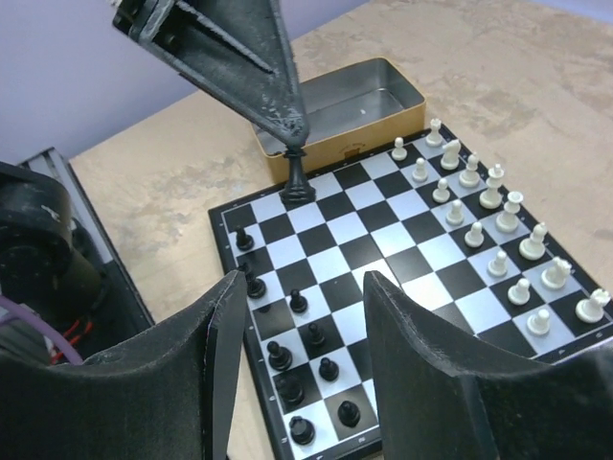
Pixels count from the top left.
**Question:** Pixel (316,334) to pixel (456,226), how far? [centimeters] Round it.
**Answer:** 16

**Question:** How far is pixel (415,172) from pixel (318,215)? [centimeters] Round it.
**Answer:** 11

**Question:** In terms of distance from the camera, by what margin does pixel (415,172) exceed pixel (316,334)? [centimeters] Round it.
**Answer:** 10

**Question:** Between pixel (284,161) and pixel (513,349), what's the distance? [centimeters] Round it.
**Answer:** 27

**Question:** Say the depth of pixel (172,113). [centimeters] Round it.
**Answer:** 61

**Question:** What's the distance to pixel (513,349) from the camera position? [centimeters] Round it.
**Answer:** 31

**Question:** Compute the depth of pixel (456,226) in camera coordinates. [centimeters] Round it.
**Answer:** 38

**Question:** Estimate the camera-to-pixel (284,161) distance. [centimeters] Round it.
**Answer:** 44

